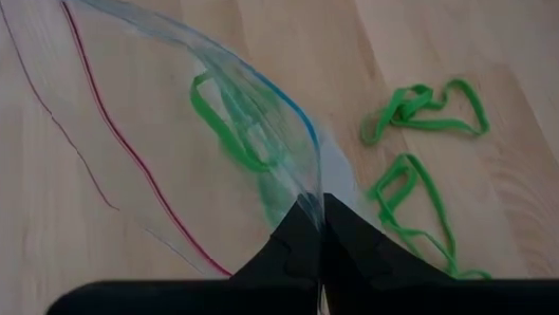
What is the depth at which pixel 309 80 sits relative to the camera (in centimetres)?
23.8

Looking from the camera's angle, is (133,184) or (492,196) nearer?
(492,196)

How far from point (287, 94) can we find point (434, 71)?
0.103 metres

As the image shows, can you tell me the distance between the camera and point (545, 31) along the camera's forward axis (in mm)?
229

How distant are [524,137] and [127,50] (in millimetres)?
285

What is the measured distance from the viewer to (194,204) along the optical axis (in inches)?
8.79

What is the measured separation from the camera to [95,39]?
26.6cm

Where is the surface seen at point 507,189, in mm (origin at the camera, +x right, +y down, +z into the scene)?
(141, 20, 205)

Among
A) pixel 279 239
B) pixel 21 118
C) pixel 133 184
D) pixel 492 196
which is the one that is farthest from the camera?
pixel 21 118

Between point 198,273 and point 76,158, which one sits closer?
point 198,273

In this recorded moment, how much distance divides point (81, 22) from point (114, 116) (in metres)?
0.091

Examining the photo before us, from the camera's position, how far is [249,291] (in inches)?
1.39

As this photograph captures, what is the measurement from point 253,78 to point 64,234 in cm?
16.2

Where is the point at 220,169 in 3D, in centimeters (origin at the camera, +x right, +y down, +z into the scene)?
(-3.9, 0.8, 22.8)

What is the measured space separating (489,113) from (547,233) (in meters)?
0.080

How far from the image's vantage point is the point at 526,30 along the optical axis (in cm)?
23.1

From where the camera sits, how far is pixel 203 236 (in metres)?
0.217

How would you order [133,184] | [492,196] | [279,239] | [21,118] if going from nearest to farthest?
[279,239] < [492,196] < [133,184] < [21,118]

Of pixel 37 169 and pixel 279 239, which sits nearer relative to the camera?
pixel 279 239

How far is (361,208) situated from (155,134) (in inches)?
5.80

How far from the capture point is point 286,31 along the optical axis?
250 millimetres

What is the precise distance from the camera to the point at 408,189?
209 millimetres

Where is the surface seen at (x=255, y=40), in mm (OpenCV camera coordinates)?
(-18, -86, 251)
